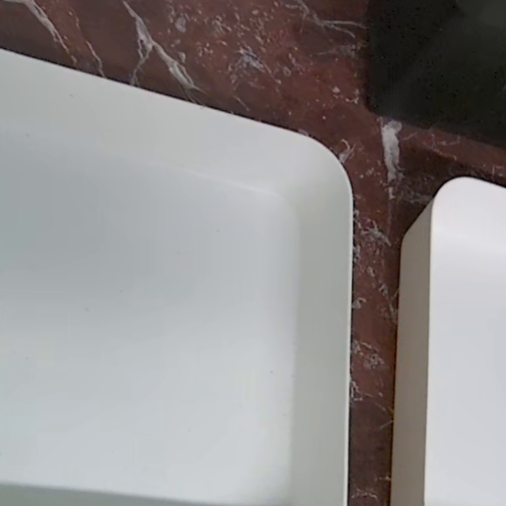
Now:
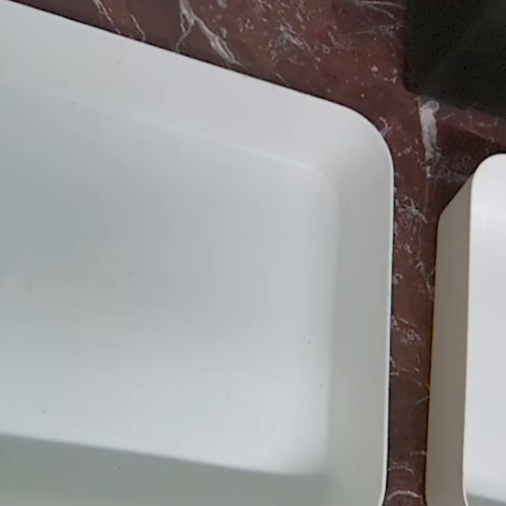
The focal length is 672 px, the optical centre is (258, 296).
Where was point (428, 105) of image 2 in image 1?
[390, 125]
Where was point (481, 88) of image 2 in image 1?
[442, 108]
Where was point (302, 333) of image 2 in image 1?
[264, 363]
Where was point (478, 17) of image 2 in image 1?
[435, 42]
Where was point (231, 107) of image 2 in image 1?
[188, 136]
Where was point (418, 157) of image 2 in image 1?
[381, 178]
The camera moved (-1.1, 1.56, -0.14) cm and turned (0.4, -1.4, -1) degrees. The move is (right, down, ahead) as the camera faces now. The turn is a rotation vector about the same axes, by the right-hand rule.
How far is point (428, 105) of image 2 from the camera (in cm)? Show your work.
Match in image 1: (390, 125)
Lens distortion: small, but non-square pixels can throw off triangulation
Depth by eye ≈ 39.3 cm
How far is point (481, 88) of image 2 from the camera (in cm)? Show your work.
Match in image 1: (442, 108)
Lens distortion: small, but non-square pixels can throw off triangulation
Depth by eye ≈ 37.4 cm
